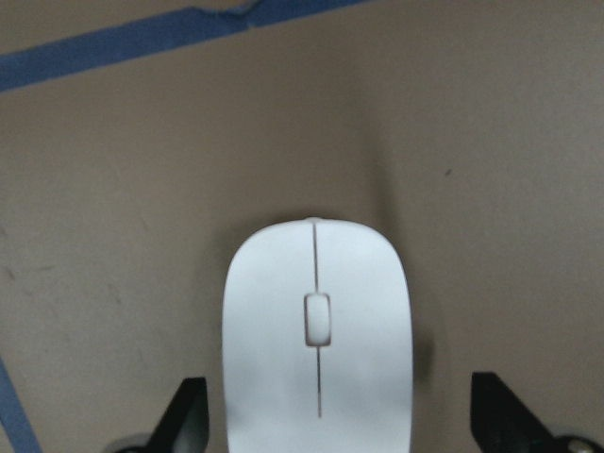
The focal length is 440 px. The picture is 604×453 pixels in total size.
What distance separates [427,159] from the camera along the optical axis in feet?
0.46

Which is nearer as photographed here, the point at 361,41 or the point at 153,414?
the point at 361,41

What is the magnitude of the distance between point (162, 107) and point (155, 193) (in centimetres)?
2.7

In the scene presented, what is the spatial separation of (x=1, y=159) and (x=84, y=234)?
3.4 centimetres

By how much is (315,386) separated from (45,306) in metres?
0.10

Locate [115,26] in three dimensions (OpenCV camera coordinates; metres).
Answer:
(-0.055, -0.058, 0.128)

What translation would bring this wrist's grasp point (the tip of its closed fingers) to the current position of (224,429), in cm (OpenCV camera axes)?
(-4.1, 1.8, 0.3)

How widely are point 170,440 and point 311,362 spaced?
0.04 m

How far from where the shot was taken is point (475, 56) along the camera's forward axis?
13.2 centimetres

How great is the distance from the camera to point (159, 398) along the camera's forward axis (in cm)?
15.9

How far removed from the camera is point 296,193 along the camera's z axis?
14.1cm

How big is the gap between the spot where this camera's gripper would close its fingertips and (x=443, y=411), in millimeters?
41

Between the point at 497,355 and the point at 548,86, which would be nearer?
the point at 548,86

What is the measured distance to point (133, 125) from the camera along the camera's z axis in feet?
0.44

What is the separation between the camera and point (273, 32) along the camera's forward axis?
0.13 metres

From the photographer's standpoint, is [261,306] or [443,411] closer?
[261,306]

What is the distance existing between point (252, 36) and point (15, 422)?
0.528 ft

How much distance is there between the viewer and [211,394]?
159 millimetres

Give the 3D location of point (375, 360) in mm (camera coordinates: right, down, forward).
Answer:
(21, 41, 132)

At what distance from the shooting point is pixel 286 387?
0.435 ft

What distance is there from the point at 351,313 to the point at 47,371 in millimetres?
112

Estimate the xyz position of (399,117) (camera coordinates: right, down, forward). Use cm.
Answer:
(3.0, -3.4, 13.6)

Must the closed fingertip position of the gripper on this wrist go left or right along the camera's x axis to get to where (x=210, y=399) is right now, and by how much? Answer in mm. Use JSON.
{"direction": "left", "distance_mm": 46}

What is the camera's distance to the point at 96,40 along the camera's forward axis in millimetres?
129
